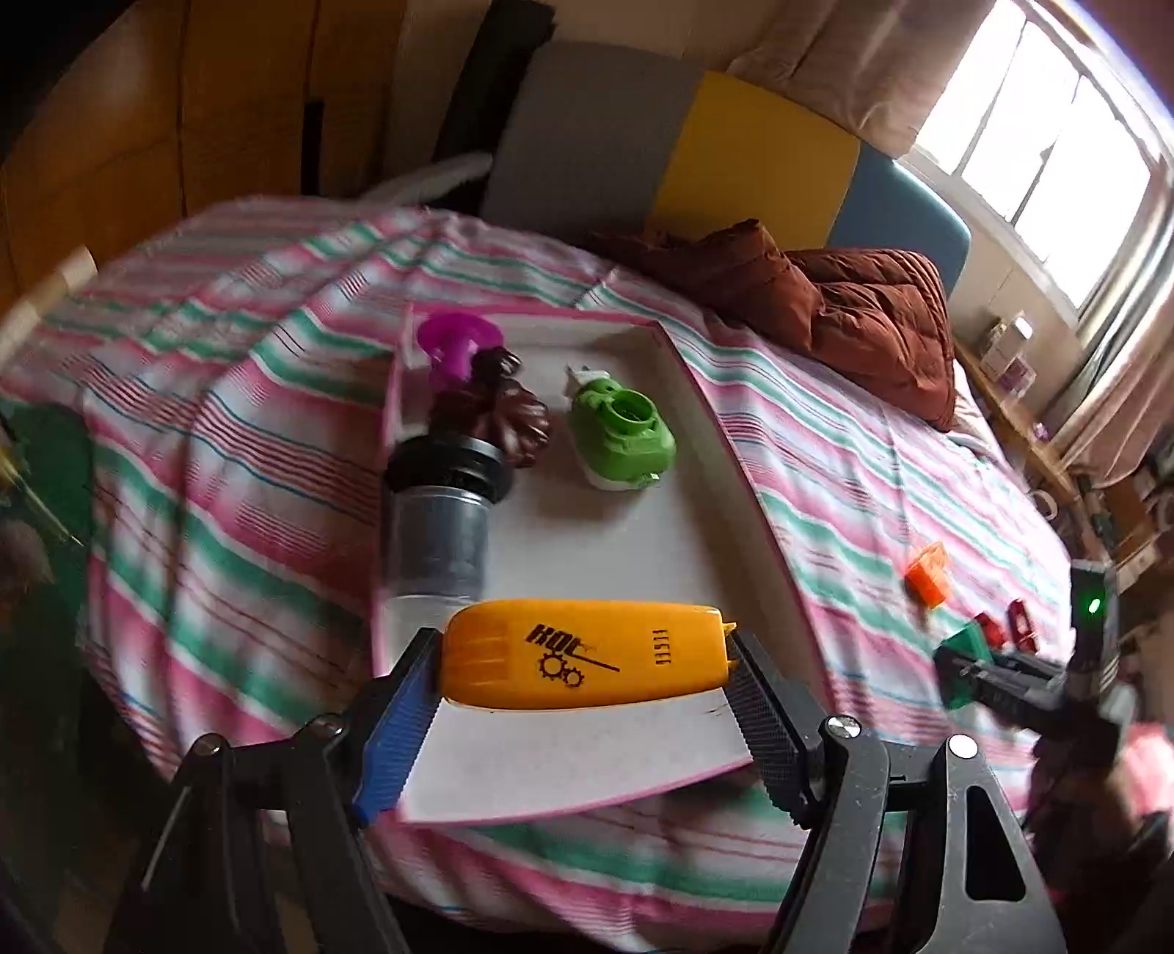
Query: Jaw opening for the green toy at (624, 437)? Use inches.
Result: About 1.9 in.
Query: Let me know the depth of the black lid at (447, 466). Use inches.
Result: Close to 6.8 in.
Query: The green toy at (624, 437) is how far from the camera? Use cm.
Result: 22.5 cm.
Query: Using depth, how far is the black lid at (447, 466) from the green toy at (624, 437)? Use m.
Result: The distance is about 0.093 m.
